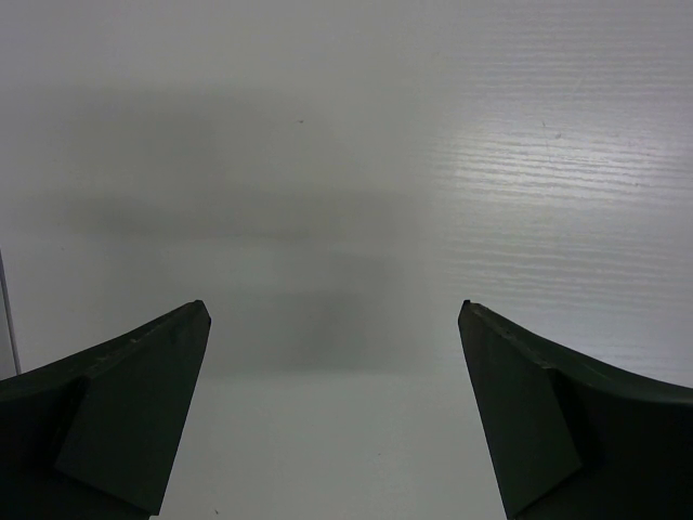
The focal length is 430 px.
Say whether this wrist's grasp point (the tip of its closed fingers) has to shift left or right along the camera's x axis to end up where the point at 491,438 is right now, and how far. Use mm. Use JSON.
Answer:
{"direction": "right", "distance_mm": 47}

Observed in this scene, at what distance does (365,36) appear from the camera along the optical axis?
0.19 m

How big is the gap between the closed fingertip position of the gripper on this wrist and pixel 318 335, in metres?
0.07

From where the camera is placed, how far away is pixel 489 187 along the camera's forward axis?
0.649ft

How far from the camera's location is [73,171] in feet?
0.68

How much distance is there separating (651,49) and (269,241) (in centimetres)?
19.0

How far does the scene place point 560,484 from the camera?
0.08 meters

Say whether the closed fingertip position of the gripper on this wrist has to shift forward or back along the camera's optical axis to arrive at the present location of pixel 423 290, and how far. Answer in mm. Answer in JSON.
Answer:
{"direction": "forward", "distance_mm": 62}

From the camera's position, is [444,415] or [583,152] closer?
[583,152]

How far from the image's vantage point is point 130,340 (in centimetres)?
10.7

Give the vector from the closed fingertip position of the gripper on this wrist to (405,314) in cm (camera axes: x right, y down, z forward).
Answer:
(3.4, 0.9, 6.5)

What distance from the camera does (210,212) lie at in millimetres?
209

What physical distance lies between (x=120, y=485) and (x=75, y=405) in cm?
2.8

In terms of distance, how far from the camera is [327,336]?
0.22m

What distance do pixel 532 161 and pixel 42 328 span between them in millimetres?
267

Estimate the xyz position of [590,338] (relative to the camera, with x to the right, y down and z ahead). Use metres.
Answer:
(0.121, 0.039, 0.212)

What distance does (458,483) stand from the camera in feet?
0.77

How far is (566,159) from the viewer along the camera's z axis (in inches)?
7.60

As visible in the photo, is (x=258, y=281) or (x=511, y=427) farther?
(x=258, y=281)

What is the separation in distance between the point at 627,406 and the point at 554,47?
0.17 metres

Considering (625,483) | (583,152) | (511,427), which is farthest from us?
(583,152)

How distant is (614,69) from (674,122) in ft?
0.12

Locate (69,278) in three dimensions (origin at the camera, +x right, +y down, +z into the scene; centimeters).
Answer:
(-14.8, 1.0, 22.1)

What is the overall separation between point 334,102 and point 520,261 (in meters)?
0.12

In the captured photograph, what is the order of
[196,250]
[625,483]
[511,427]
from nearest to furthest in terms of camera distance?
[625,483], [511,427], [196,250]

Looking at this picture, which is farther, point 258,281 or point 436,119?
point 258,281

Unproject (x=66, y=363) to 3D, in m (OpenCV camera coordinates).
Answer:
(-0.062, 0.023, 0.092)
